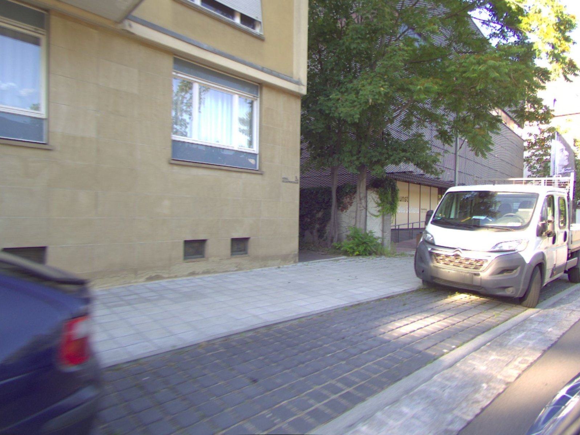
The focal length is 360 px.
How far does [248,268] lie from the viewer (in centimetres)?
866

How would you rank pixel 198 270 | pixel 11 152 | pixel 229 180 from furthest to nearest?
1. pixel 229 180
2. pixel 198 270
3. pixel 11 152

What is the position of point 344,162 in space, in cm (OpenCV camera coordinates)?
(167, -162, 1101)

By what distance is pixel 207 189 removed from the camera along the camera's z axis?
7.81 metres

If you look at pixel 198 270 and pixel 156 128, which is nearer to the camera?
pixel 156 128

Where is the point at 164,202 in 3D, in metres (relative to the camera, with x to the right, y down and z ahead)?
(-2.51, -0.29, 7.14)

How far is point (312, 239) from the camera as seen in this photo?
14.1m

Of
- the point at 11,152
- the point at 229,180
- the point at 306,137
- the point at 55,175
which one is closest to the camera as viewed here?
the point at 11,152

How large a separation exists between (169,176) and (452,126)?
41.0 feet

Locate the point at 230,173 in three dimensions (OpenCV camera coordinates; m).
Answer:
(-1.38, -0.96, 8.22)

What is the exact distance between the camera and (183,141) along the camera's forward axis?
24.7 feet

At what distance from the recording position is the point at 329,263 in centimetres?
986

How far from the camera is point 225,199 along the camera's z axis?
817 centimetres

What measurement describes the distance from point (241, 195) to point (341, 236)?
19.1ft

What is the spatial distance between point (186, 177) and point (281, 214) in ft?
9.39

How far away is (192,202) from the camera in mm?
7583

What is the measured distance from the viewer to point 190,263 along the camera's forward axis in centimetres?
755

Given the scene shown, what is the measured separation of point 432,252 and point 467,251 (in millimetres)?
648

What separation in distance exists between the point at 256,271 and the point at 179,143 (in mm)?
3215

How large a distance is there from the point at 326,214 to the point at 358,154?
284 cm

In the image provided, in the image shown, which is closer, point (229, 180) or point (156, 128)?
point (156, 128)

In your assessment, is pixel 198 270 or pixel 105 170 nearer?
pixel 105 170

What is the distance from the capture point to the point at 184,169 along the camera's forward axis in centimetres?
743
